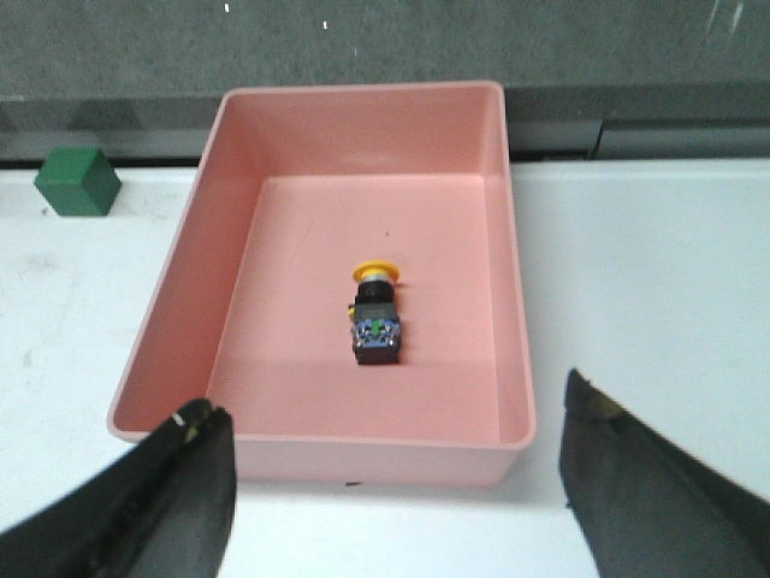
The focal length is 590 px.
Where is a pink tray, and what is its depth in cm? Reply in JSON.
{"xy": [325, 458], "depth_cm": 34.9}
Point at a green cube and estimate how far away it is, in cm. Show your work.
Position in the image: (76, 181)
Opposite edges: (77, 148), (77, 216)
Size in pixels = 216 - 148 = 68 px
Physical size ≈ 6.4 cm
Distance from the camera = focal length * physical size / size in pixels = 590 * 6.4 / 68 = 55.5 cm
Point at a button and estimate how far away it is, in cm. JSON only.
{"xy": [374, 314], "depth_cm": 44.5}
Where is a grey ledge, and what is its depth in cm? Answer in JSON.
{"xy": [385, 48], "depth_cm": 55.4}
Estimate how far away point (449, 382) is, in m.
0.440
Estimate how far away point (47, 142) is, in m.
0.595
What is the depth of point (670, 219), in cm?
52.0
